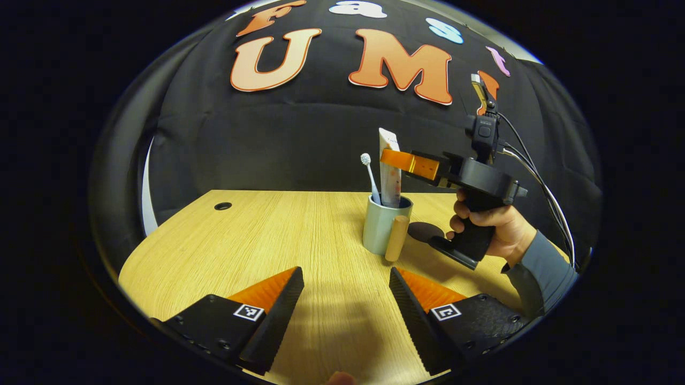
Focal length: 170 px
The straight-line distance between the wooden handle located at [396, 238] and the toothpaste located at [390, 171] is 11 cm.
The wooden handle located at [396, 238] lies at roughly 24 cm from the camera.
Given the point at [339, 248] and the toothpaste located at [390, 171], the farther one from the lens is the point at [339, 248].
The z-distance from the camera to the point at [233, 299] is 7 cm.
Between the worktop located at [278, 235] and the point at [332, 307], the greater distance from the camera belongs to the worktop located at [278, 235].
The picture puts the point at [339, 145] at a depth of 52 cm.
